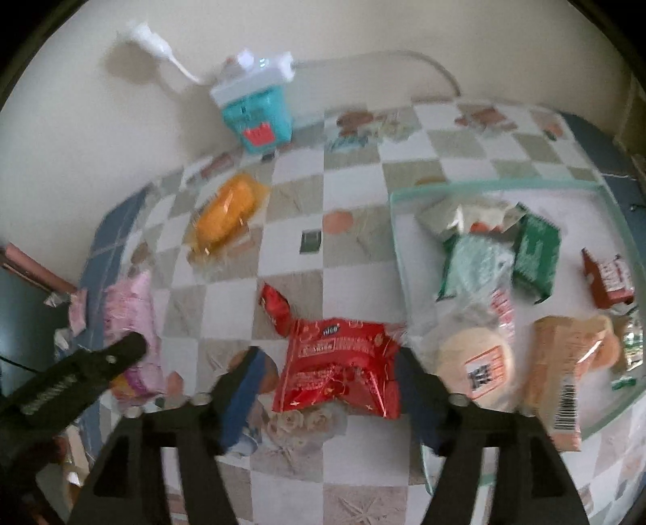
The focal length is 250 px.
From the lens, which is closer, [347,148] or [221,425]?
[221,425]

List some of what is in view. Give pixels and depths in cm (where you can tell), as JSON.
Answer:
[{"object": "mint tray", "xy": [398, 242]}, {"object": "small red candy", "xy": [277, 309], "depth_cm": 19.5}, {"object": "white power strip", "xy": [253, 77], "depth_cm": 21.1}, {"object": "red Kiss snack bag", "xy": [339, 366], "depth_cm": 14.8}, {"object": "orange wrapped cake", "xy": [226, 214], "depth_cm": 23.6}]

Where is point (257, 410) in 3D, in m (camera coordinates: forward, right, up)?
(0.186, -0.059, -0.106)

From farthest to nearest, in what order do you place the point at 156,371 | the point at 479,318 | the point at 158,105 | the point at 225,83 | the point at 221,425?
1. the point at 158,105
2. the point at 225,83
3. the point at 156,371
4. the point at 479,318
5. the point at 221,425

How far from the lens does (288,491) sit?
0.151 m

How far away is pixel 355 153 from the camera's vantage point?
0.265 m

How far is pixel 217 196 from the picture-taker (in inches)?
9.47

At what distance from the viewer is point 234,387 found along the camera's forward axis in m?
0.081

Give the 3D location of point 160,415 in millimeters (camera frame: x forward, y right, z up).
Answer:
(64, -59, -46)

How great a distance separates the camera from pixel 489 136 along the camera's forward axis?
8.97 inches

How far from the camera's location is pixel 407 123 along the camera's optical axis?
0.873ft

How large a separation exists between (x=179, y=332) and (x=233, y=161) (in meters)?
0.264

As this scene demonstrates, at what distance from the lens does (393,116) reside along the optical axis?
278mm

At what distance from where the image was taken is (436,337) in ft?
0.409

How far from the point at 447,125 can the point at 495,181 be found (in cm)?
13.9

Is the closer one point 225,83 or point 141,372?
point 141,372

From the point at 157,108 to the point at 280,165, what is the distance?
10.63 inches
